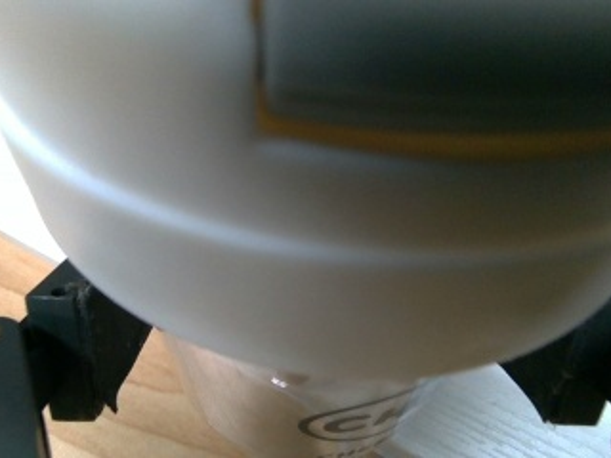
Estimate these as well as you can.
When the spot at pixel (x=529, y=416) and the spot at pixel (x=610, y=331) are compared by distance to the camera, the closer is the spot at pixel (x=610, y=331).
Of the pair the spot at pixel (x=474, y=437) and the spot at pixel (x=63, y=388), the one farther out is the spot at pixel (x=474, y=437).
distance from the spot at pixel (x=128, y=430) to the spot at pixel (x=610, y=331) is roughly 5 in
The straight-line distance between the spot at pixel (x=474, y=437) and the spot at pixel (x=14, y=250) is 7 in.
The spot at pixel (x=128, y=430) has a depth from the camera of 5 in.
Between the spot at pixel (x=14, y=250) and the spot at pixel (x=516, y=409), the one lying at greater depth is the spot at pixel (x=14, y=250).
